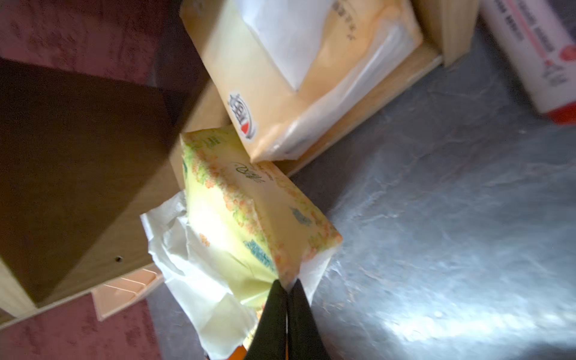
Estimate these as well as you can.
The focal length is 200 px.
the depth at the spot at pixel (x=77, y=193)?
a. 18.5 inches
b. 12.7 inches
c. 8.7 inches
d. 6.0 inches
c
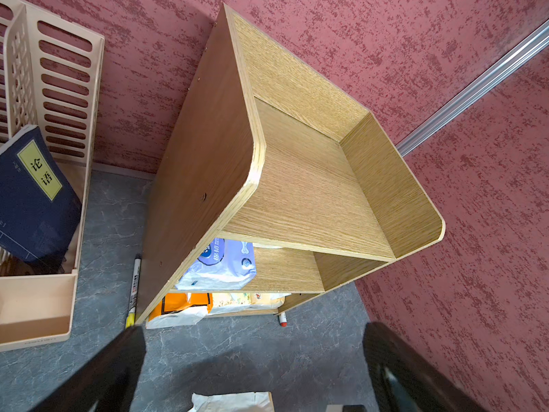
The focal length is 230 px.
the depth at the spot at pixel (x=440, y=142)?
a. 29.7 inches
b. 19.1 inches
a
